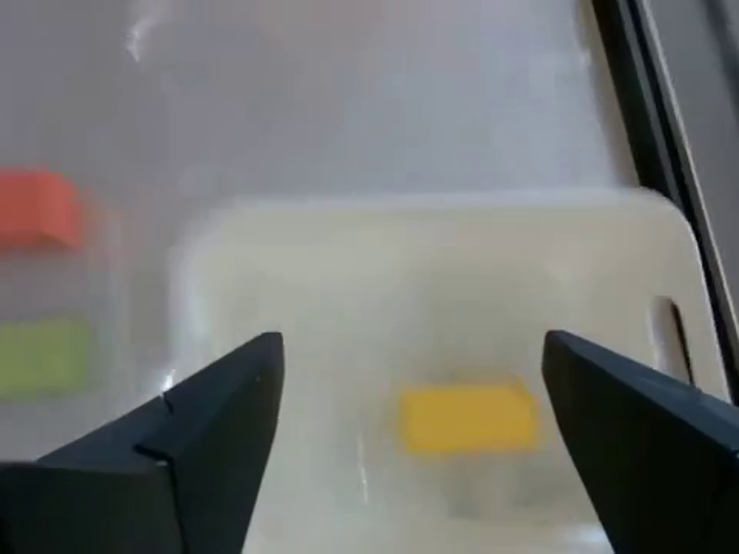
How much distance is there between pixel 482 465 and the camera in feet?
0.777

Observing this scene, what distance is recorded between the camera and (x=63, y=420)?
221 mm

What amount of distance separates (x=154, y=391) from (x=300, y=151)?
137 mm

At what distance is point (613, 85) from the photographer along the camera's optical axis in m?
0.303

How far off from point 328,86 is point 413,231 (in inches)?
5.33

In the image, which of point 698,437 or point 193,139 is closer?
point 698,437

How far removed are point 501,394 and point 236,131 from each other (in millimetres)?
188

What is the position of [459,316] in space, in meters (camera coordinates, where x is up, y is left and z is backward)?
(-0.019, -0.045, -0.248)

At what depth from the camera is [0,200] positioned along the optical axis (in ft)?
0.664

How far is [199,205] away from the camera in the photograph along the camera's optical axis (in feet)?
0.818

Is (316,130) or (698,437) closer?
(698,437)

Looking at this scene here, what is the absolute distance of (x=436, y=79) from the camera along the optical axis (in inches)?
11.21

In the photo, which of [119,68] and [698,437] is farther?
[119,68]

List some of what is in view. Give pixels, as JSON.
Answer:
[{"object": "clear bin", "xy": [613, 248]}]

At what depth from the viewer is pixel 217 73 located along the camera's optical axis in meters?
0.265

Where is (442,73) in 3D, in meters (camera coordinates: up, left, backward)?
(0.117, -0.042, -0.286)

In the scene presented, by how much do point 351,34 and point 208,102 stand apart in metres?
0.089

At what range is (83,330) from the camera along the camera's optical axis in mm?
229
